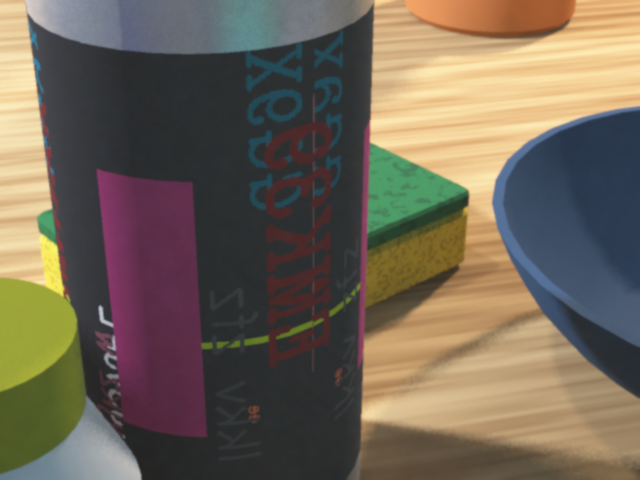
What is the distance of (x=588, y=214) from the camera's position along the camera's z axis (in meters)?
0.343

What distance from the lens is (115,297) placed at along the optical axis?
20.8 centimetres

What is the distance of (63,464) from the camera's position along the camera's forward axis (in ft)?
0.500

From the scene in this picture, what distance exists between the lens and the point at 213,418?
0.217 m

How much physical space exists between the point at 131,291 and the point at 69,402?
55mm

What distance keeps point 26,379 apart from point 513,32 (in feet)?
1.455

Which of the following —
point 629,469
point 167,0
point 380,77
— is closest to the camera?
point 167,0

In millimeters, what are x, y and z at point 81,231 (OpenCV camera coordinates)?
(-45, -2, 206)

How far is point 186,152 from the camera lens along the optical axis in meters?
0.188

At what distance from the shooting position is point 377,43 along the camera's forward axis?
1.780 feet

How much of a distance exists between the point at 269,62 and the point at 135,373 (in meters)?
0.070

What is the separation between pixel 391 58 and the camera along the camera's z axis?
524 millimetres

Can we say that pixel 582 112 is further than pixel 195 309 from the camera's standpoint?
Yes

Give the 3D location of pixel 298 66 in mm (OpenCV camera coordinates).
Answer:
(-4, -29, 187)

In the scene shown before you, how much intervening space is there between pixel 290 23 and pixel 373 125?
0.275 m

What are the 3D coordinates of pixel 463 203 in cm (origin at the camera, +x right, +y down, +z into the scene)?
(4.5, -1.1, 34.4)

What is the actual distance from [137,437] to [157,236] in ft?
0.161

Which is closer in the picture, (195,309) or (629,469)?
(195,309)

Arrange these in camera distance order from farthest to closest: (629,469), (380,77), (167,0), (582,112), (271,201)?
(380,77) > (582,112) > (629,469) > (271,201) > (167,0)

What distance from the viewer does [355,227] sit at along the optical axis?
217mm

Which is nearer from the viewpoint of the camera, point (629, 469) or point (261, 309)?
point (261, 309)

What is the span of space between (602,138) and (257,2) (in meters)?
0.200

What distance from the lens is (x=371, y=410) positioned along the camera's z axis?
0.292 meters
